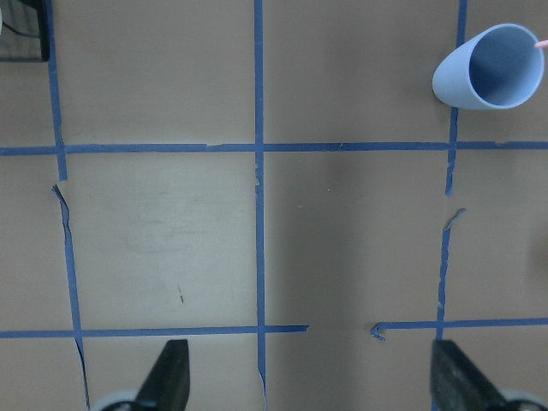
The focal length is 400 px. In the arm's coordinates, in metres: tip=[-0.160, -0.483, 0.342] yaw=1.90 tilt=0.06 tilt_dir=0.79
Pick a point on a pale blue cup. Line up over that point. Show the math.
Pale blue cup: pixel (493, 73)
Going straight down, the gripper lands at: (278, 208)
Error right in the picture ≈ 0.246 m
Error up in the picture ≈ 0.158 m
Picture right, in the arm's axes = (cos(yaw), sin(yaw)) = (cos(1.90), sin(1.90)) = (-0.323, 0.946)
Picture up, in the arm's axes = (-sin(yaw), cos(yaw)) = (-0.946, -0.323)
Move = error right × picture right + error up × picture up = 0.246 × (-0.323, 0.946) + 0.158 × (-0.946, -0.323) = (-0.229, 0.182) m
Target = tip + move = (-0.160, -0.483) + (-0.229, 0.182) = (-0.389, -0.301) m
Distance to move = √((-0.229)² + 0.182²) = 0.293 m
Already lined up (within 0.02 m)? 0.293 ≥ 0.02, so no
